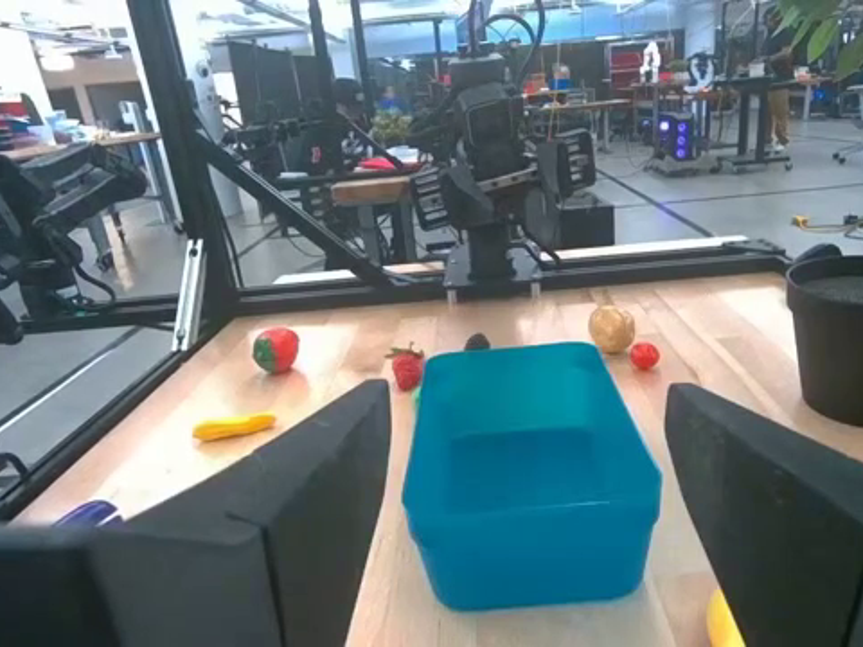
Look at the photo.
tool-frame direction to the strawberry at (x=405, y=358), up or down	down
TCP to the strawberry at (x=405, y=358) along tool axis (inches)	15.7
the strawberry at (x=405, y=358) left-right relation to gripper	left
